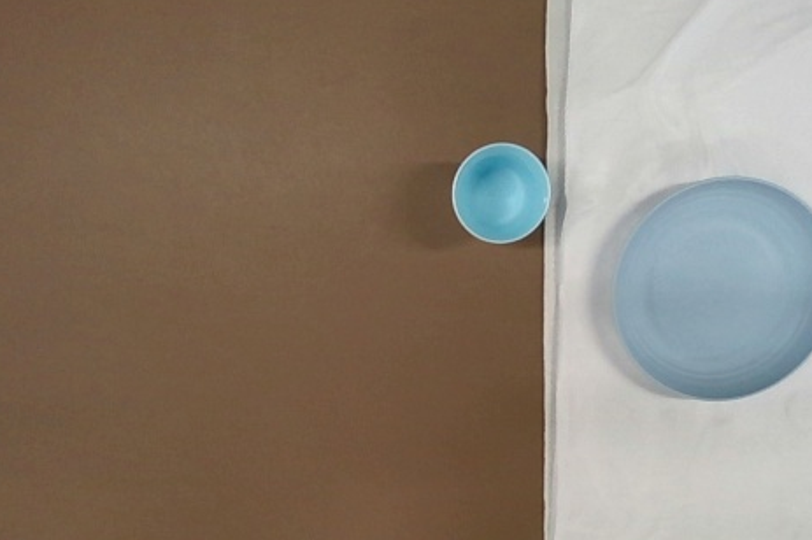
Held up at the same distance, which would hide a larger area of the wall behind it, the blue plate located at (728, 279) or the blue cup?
The blue plate

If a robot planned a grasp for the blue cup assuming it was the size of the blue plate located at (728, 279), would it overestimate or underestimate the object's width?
Overestimate

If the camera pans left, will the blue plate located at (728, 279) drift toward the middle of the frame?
No

